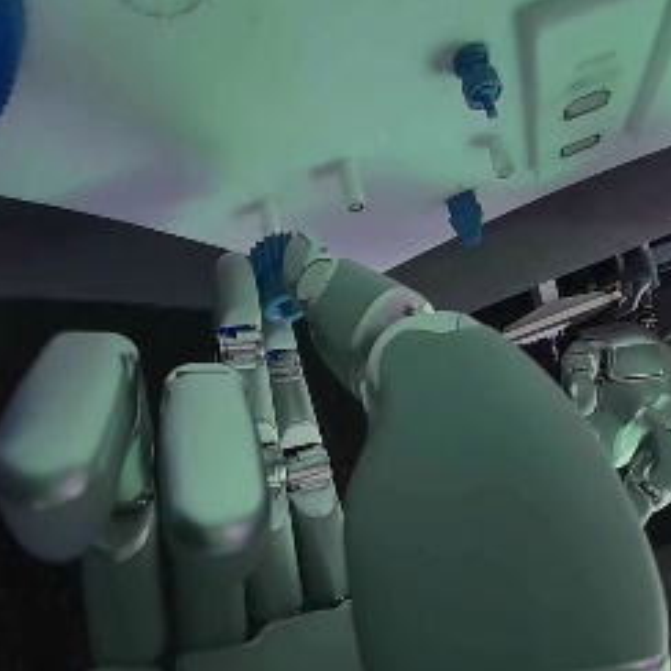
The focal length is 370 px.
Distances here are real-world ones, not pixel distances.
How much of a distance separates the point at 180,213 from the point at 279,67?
0.258 ft

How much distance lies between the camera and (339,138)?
0.15 metres

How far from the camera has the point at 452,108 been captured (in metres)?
0.15

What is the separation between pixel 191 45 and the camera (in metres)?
0.09

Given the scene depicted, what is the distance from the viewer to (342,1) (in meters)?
0.09

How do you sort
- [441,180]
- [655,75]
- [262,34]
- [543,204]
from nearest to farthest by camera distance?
[262,34], [655,75], [441,180], [543,204]

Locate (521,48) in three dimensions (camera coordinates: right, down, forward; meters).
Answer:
(0.069, -0.092, 0.119)

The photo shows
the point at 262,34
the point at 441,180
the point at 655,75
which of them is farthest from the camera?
the point at 441,180

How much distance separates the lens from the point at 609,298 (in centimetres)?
127.3

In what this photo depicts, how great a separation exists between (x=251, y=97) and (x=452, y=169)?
4.73 inches

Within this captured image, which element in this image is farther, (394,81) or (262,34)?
(394,81)

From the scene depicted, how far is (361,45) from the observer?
11.0cm

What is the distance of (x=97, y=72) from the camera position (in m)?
0.09

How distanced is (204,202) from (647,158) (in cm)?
30.6

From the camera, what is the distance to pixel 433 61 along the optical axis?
0.402ft

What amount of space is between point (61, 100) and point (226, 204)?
0.291ft

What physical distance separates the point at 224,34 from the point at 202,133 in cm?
3.8

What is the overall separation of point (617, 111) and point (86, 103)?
23.0 cm

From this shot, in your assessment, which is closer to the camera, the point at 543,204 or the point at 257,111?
the point at 257,111

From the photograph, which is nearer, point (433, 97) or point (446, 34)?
point (446, 34)

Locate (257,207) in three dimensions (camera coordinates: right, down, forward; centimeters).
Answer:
(-3.9, -5.1, 18.1)

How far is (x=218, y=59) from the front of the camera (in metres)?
0.10

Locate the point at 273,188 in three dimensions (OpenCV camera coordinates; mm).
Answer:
(-29, -56, 170)
